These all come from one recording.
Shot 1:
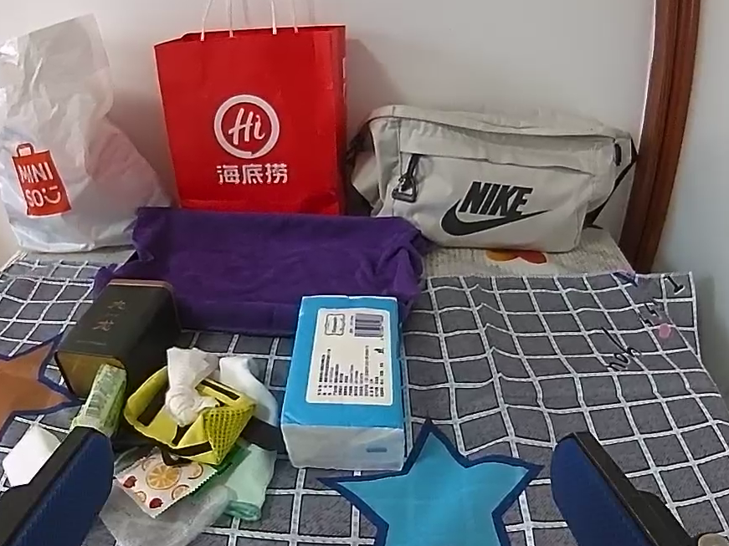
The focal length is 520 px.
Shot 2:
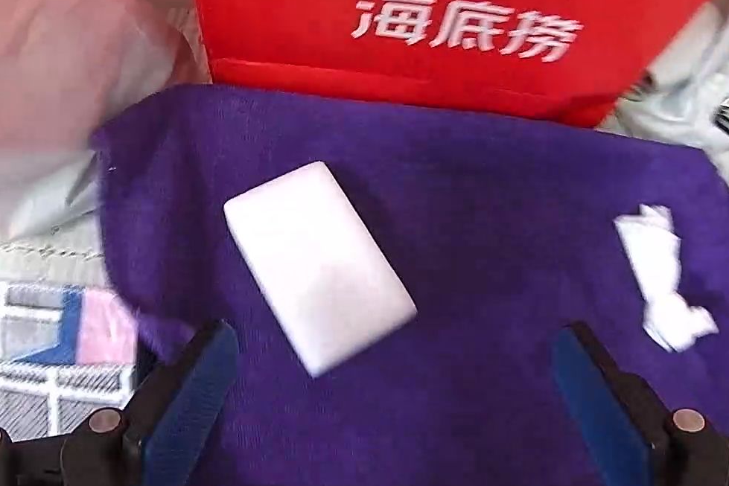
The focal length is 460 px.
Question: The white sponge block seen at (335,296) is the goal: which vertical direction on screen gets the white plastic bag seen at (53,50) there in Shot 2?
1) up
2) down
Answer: 2

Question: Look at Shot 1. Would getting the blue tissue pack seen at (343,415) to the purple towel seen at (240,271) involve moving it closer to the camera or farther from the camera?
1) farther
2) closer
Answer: 1

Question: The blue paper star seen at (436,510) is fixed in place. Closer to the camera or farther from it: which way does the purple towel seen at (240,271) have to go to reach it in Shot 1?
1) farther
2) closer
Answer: 2

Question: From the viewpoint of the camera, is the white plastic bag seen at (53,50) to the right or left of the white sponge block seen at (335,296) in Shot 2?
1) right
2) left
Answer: 2

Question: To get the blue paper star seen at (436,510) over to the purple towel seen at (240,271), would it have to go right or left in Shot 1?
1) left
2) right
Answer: 1

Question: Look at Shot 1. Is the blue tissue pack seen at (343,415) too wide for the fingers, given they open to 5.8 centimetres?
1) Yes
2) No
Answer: 1

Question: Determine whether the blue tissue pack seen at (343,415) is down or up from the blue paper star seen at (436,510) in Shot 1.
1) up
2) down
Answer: 1

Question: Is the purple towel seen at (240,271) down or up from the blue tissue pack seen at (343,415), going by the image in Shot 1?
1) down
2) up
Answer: 2

